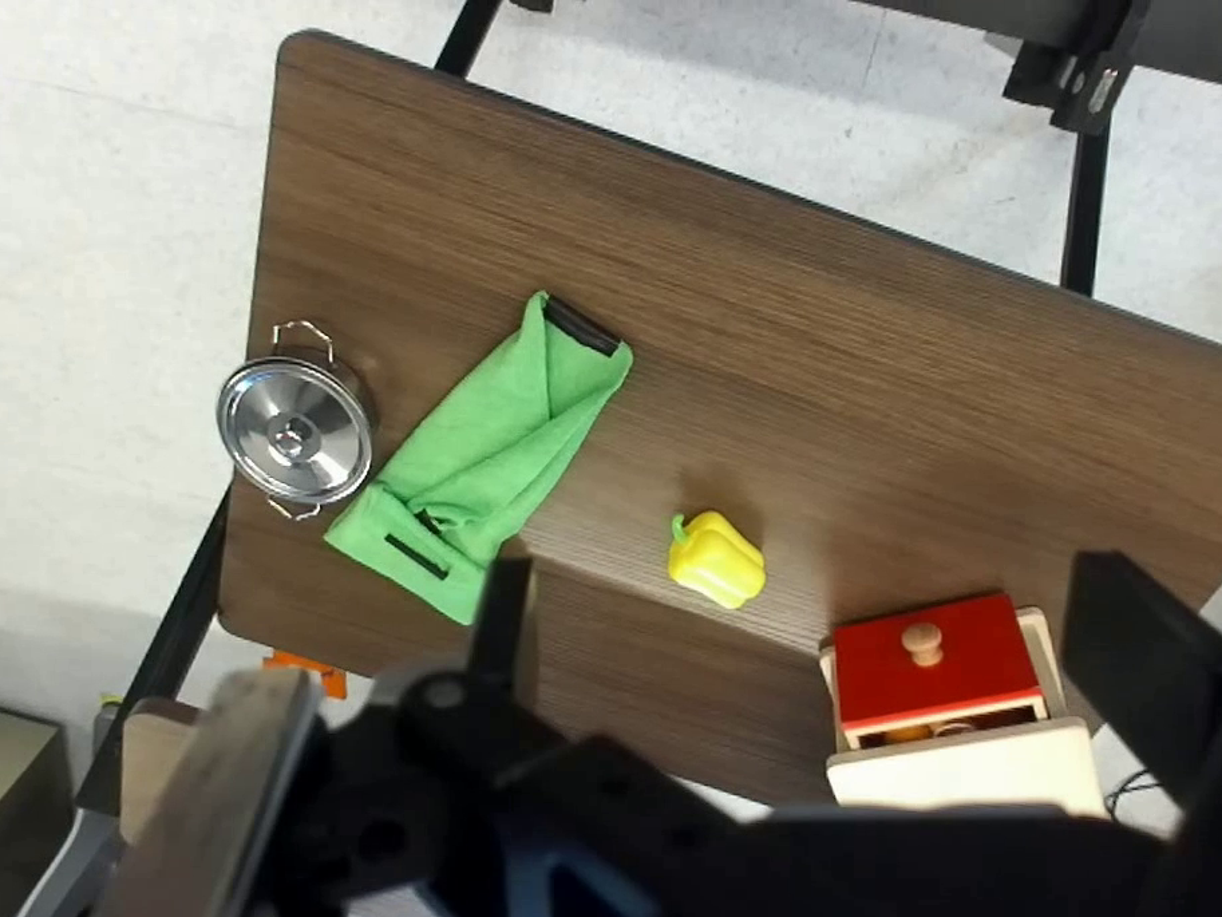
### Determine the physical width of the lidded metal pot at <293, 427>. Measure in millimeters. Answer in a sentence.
The width of the lidded metal pot at <293, 427> is 99 mm.

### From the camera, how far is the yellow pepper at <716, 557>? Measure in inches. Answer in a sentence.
The camera is separated from the yellow pepper at <716, 557> by 24.5 in.

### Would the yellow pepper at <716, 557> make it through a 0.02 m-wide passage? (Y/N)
N

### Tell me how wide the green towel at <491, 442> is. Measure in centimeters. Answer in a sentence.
Measured across, the green towel at <491, 442> comes to 9.0 cm.

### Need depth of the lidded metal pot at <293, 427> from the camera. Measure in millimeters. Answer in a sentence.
The lidded metal pot at <293, 427> sits 604 mm from the camera.

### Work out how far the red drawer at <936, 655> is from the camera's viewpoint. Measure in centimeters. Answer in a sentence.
The red drawer at <936, 655> has a depth from the camera of 61.9 cm.

